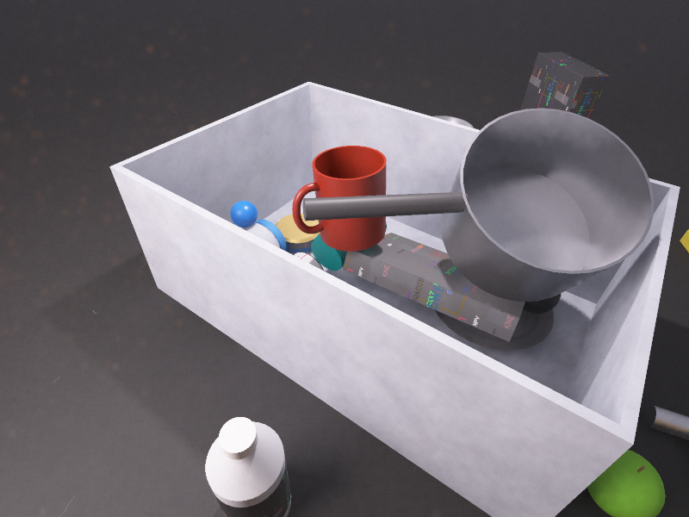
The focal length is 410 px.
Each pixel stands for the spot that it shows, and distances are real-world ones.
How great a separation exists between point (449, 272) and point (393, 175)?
0.274 m

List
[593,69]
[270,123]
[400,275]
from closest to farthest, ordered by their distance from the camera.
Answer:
[400,275]
[270,123]
[593,69]

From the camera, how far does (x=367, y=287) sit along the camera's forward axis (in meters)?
0.680

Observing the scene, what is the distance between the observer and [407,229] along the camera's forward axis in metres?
0.798

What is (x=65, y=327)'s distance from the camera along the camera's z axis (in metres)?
0.609

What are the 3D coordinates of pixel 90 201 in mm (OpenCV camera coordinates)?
(-520, -117, 849)

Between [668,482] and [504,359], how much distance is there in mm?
213

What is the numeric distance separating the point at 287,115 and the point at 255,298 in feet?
1.316

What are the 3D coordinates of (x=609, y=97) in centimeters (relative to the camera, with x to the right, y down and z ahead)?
(86.7, -52.6, 135.6)

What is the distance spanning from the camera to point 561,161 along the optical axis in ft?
1.747

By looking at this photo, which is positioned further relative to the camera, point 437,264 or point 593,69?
point 593,69

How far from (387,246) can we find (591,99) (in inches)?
24.85

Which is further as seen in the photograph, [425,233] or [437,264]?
[425,233]

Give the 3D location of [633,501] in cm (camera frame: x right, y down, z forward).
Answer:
(28.0, 23.6, 40.2)

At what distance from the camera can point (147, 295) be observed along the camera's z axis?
0.658 metres

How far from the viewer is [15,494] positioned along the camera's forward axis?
442 mm

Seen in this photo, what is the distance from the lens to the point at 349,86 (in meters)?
1.375

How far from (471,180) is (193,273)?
0.397 meters

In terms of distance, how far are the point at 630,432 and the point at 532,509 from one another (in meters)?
0.157

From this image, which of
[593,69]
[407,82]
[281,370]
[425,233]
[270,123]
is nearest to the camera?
[281,370]

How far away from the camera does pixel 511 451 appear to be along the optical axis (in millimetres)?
356

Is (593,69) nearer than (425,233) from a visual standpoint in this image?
No

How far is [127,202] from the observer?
55.6cm
